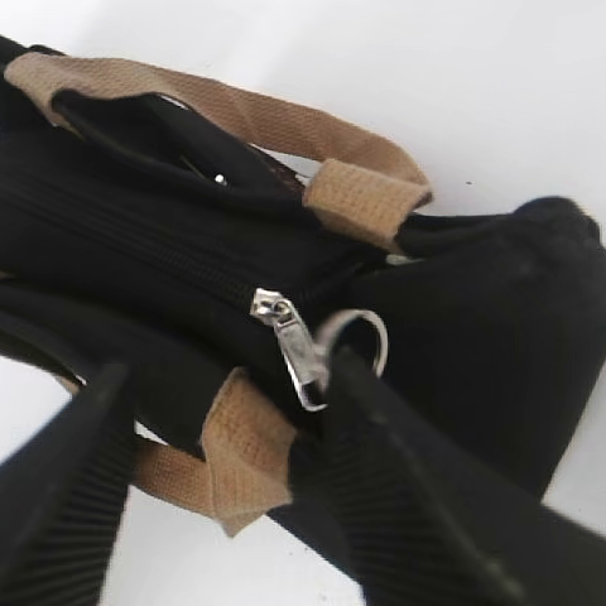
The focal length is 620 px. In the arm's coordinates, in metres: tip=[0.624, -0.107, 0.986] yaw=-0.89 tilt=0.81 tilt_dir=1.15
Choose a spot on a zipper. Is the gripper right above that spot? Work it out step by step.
Zipper: at (131, 248)
Going straight down, the gripper lands at: (405, 434)
Offset right in the image ≈ -0.047 m
Offset up in the image ≈ 0.051 m
Image right, in the arm's axes = (cos(yaw), sin(yaw)) = (cos(-0.89), sin(-0.89)) = (0.629, -0.777)
Image up, in the arm's axes = (-sin(yaw), cos(yaw)) = (0.777, 0.629)
Move = offset right · image right + offset up · image up = -0.047 · (0.629, -0.777) + 0.051 · (0.777, 0.629) = (0.010, 0.069) m
Goal = tip + move = (0.624, -0.107) + (0.010, 0.069) = (0.634, -0.038) m
Length of the move = √(0.010² + 0.069²) = 0.070 m
Lined up (within 0.02 m)? 0.070 ≥ 0.02, so no
